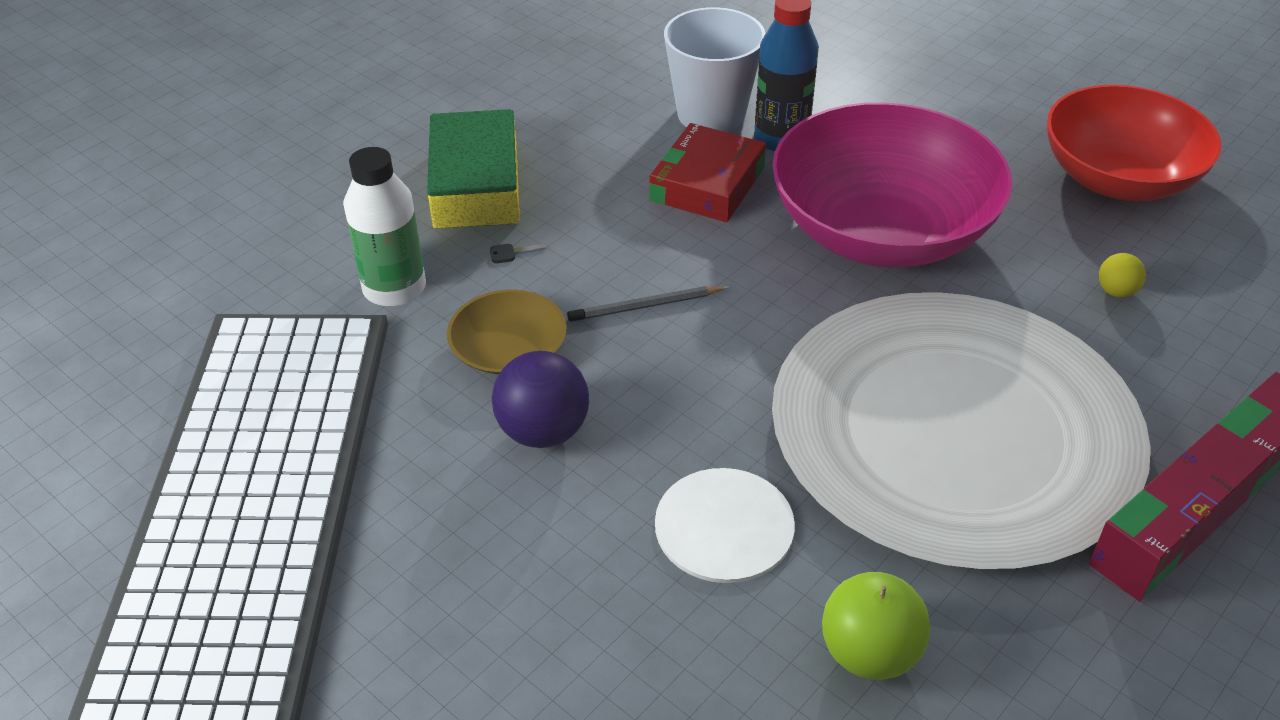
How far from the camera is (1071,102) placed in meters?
1.12

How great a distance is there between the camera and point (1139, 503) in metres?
0.80

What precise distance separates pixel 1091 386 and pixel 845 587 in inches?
11.22

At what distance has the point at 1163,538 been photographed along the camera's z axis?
776 mm

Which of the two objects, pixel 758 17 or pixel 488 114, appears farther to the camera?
pixel 758 17

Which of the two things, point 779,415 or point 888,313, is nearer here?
point 779,415

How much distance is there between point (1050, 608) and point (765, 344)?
28.5cm

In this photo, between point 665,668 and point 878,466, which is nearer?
point 665,668

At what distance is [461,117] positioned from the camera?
1104 mm

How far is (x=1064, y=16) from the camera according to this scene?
1293 mm

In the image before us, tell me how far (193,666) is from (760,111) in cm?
65.4

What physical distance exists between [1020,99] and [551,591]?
0.68 metres

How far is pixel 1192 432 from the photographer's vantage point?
0.90m

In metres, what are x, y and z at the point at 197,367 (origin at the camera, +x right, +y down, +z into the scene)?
(-0.322, 0.005, 0.929)

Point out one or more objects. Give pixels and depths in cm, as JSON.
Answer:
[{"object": "pencil", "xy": [642, 302], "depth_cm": 98.5}, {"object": "coaster", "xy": [724, 525], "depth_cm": 83.7}]

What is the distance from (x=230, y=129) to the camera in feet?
3.82

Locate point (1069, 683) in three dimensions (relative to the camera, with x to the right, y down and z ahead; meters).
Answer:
(0.255, 0.192, 0.758)

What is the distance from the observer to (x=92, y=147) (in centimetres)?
114.5
